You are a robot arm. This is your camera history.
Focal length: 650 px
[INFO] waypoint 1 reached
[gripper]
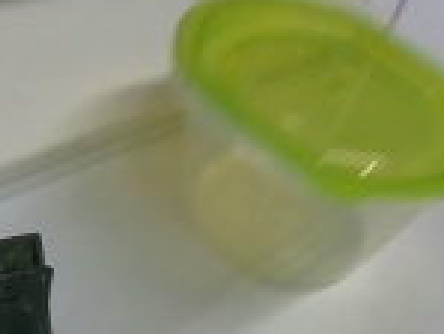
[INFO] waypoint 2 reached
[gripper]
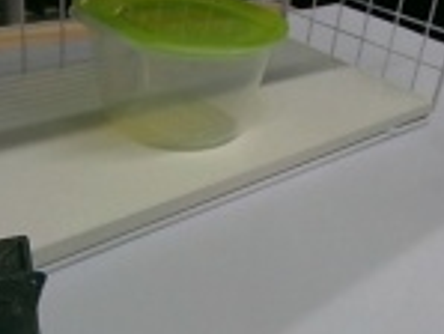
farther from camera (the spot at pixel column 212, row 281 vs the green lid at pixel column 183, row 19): the green lid at pixel column 183, row 19
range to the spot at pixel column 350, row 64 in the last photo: 0.513 m
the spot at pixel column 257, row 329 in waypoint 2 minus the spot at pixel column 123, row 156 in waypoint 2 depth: -0.084 m
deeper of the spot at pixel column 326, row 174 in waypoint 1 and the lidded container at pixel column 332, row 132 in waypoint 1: the lidded container at pixel column 332, row 132 in waypoint 1
